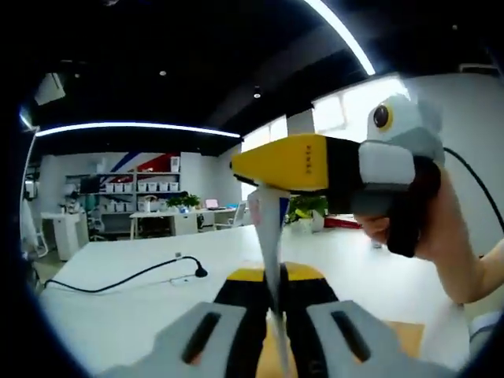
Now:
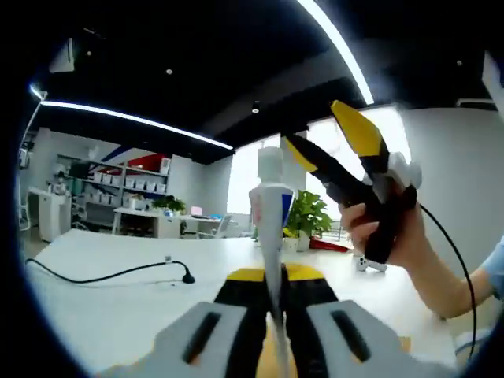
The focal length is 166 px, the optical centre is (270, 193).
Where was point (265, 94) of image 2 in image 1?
[265, 77]
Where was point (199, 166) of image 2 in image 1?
[209, 159]
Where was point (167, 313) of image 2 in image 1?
[177, 309]
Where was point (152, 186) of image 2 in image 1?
[165, 186]
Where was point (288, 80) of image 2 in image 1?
[285, 61]
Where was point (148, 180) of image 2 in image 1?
[160, 181]
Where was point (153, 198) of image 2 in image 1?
[167, 197]
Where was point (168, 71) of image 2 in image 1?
[161, 73]
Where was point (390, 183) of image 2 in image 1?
moved
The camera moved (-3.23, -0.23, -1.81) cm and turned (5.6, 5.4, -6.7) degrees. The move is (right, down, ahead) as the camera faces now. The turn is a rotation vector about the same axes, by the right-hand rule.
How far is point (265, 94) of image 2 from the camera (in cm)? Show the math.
Match in image 1: (265, 77)
Lens distortion: too large to triangulate
Depth ≈ 240.9 cm
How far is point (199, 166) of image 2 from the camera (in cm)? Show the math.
Match in image 1: (209, 159)
Lens distortion: too large to triangulate
Depth ≈ 517.1 cm
